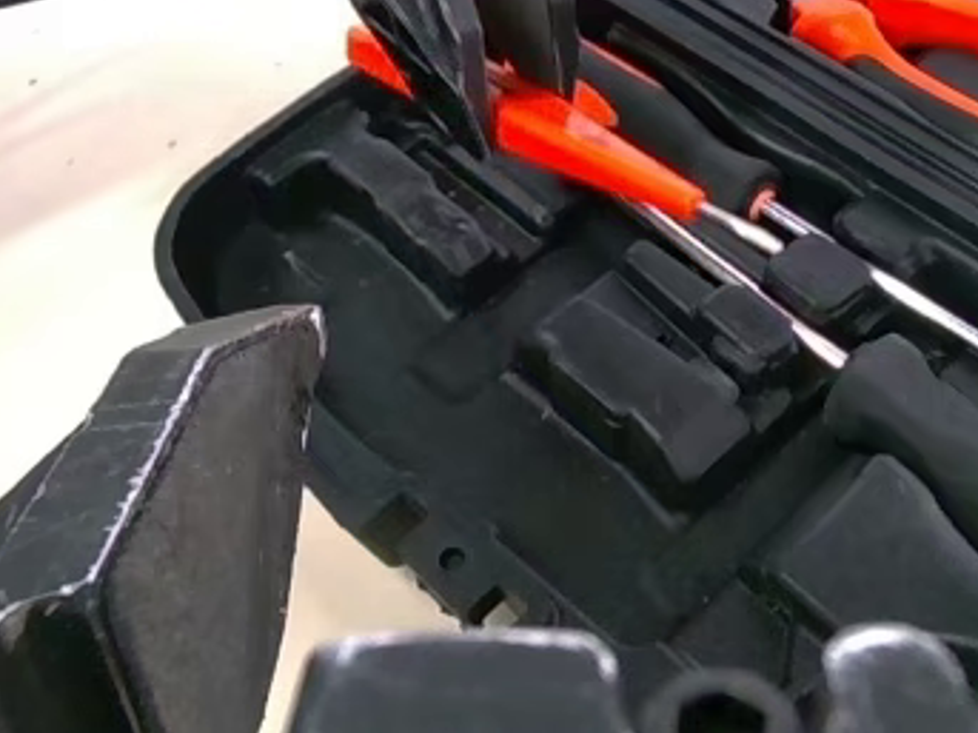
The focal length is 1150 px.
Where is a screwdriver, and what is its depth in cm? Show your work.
Location: (891, 409)
Edges: (859, 449), (928, 366)
Span in the image = sqrt((928 - 859)^2 + (449 - 366)^2) = 108 px
Real span: about 2.2 cm
Distance from the camera = focal length * real span / span in the image = 1150 * 2.2 / 108 = 23.4 cm
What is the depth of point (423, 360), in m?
0.25
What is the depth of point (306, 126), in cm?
28.5
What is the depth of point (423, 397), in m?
0.24
